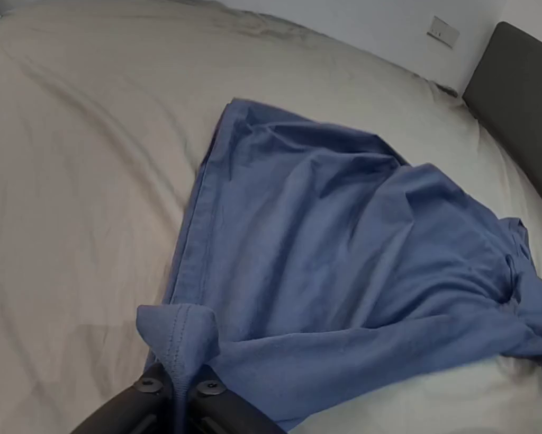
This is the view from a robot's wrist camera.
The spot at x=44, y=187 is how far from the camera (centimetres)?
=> 22 centimetres
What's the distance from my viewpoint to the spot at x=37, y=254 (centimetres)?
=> 18 centimetres
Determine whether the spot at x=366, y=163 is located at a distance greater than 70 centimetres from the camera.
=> No
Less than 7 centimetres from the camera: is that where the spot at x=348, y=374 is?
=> No
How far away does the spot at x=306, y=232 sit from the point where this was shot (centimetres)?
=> 26 centimetres
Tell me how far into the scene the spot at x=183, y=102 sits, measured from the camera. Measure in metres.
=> 0.39 metres
